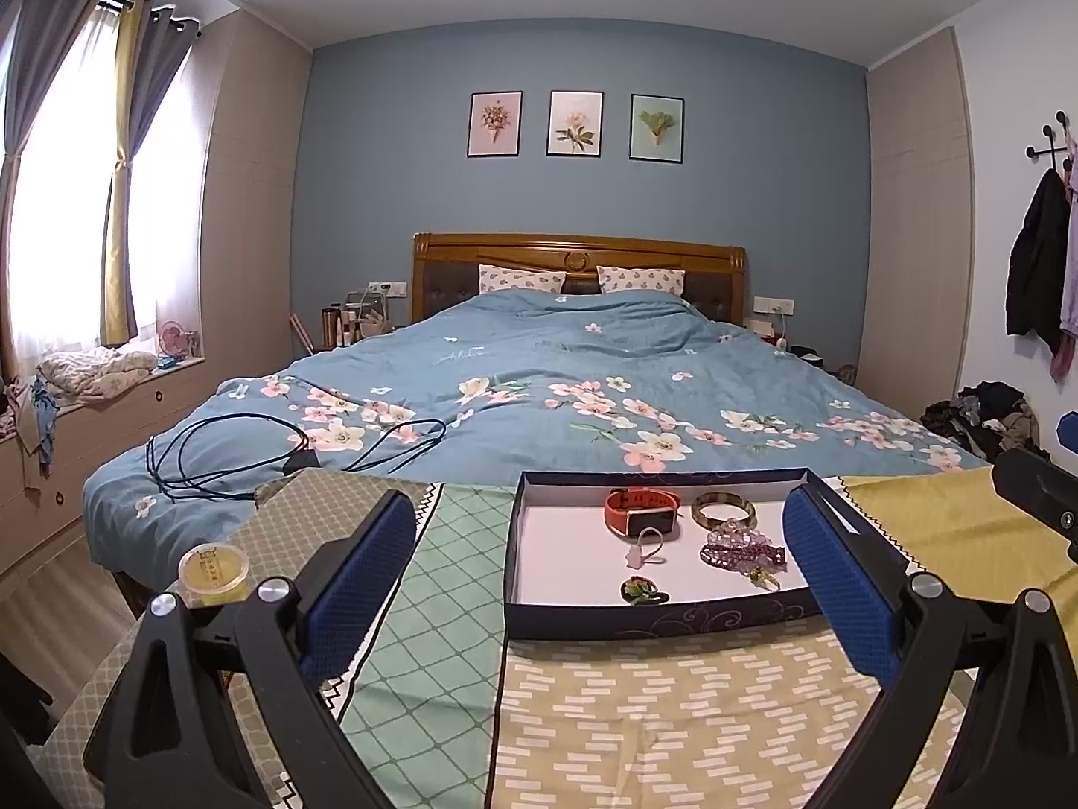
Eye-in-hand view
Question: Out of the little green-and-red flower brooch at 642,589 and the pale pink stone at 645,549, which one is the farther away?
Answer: the pale pink stone

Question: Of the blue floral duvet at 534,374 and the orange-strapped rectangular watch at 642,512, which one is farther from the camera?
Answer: the blue floral duvet

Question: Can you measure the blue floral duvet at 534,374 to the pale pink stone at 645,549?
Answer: about 28.1 inches

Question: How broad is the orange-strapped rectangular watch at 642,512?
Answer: about 2.5 inches

